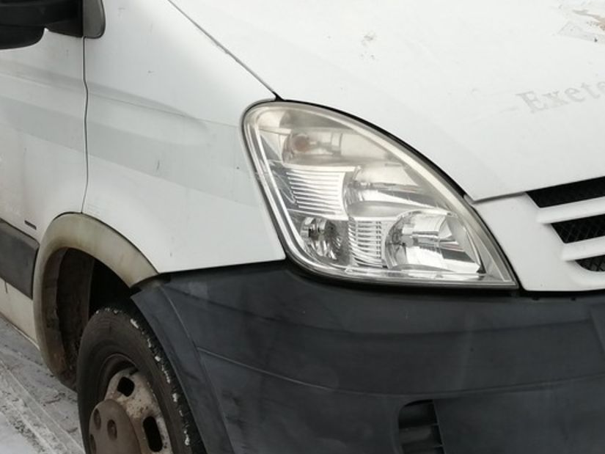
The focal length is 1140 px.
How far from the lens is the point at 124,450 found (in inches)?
117

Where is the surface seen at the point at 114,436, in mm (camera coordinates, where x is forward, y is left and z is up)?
(3025, 494, -546)

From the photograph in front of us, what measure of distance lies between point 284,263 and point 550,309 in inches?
21.1

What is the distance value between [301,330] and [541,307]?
48 centimetres

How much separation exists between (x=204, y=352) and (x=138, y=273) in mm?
312

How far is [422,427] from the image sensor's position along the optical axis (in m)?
2.36

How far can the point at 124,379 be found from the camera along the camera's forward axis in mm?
3016

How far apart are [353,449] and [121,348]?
0.80 metres

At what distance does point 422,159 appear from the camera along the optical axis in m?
2.31

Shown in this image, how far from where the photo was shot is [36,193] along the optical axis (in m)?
3.31

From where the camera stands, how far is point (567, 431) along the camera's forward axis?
2.35 metres

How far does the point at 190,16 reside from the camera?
102 inches

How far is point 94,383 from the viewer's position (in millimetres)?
3116

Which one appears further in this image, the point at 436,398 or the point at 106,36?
the point at 106,36

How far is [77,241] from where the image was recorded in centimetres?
300

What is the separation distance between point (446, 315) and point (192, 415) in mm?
729

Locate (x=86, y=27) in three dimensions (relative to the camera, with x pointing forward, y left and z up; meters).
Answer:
(2.86, 0.55, 0.51)

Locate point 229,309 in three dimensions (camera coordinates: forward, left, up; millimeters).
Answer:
(2424, 154, -172)

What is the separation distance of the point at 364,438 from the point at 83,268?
50.1 inches
